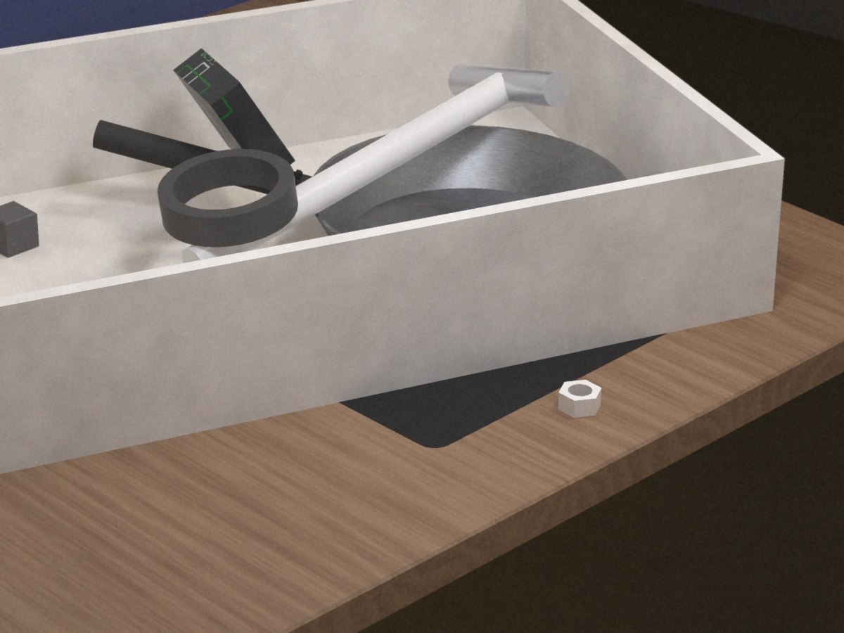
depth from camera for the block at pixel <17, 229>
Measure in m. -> Estimated at 2.02m.
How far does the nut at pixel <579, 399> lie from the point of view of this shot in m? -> 1.83m from the camera.
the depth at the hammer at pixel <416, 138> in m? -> Looks like 2.03m.
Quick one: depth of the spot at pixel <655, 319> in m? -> The depth is 1.93m.
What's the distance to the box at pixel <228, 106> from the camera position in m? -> About 1.99m.
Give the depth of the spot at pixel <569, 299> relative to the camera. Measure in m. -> Roughly 1.89m.
